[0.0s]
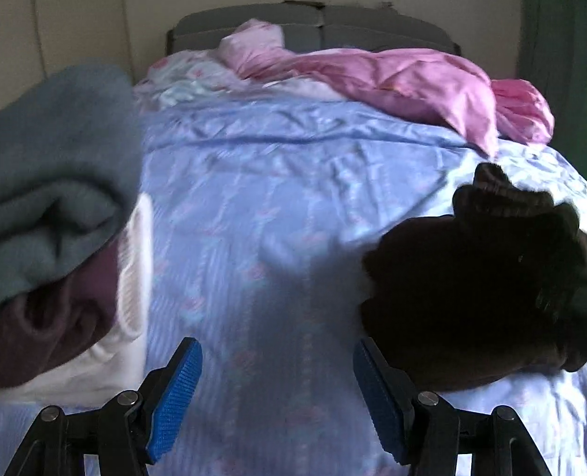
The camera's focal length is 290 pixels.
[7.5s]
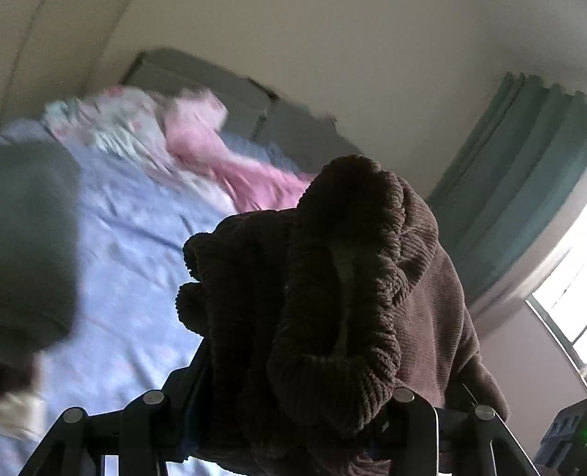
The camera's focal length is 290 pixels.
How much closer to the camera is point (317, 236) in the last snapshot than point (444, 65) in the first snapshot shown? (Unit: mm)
478 mm.
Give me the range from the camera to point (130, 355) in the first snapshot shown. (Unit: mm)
183 mm.
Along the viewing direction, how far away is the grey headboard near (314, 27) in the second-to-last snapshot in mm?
1385 mm.
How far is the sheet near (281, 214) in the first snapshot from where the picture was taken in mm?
326 mm.
